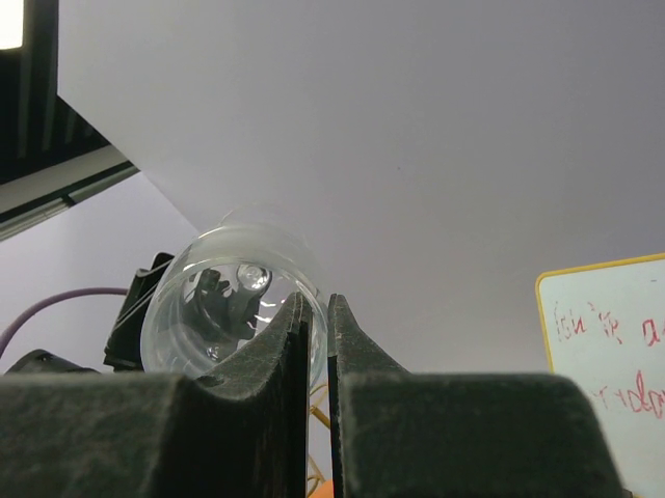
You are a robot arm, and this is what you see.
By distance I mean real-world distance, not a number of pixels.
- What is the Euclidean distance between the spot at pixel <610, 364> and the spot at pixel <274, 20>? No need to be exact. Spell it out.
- sixty-six centimetres
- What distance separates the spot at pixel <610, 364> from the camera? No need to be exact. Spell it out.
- forty-nine centimetres
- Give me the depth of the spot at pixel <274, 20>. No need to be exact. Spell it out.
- sixty-one centimetres
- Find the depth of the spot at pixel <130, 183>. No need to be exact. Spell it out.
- one hundred centimetres
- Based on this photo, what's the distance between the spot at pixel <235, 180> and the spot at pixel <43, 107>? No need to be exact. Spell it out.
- two hundred twelve centimetres
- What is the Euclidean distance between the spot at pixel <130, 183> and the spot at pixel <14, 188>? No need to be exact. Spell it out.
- one hundred ninety-nine centimetres
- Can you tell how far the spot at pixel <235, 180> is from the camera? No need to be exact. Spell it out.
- eighty-six centimetres
